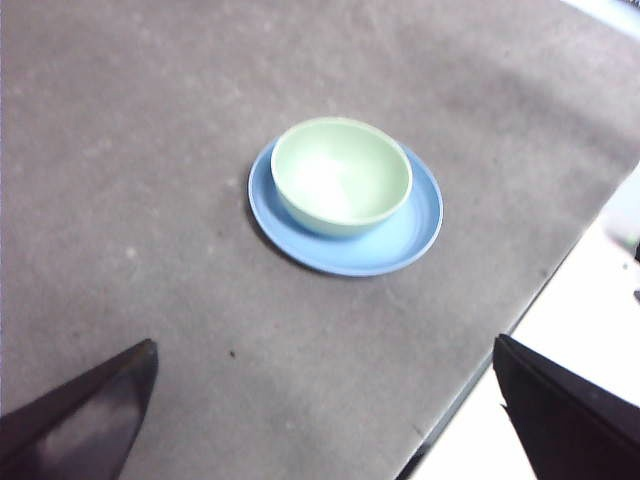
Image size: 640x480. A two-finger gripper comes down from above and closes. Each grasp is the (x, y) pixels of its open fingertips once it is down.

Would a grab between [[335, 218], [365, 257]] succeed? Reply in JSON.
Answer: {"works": true}

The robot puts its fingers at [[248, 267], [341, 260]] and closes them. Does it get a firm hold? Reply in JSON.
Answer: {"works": false, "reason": "slips"}

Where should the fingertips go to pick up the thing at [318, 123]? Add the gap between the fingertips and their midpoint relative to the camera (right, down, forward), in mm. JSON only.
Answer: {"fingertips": [[365, 203], [452, 225]], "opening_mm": 89, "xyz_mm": [81, -26, 455]}

